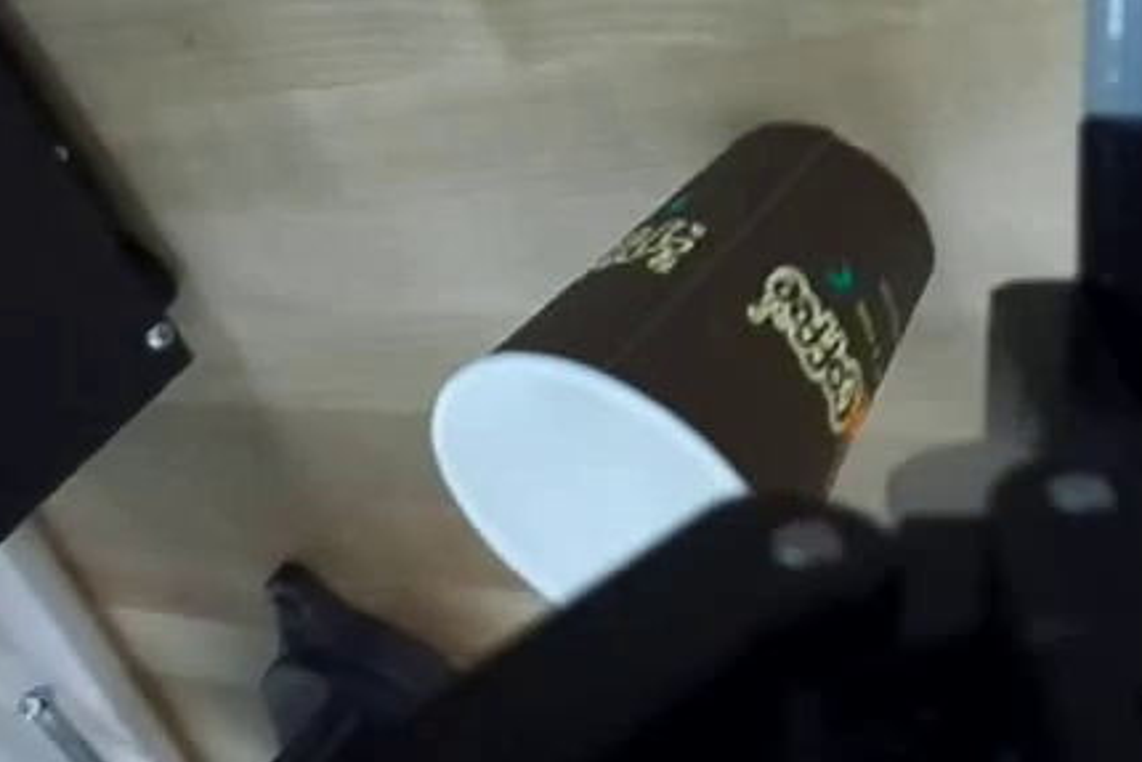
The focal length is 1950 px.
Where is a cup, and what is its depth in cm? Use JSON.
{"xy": [675, 391], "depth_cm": 39.6}
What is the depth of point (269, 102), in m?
0.584
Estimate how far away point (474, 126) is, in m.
0.543
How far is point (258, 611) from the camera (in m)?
0.807
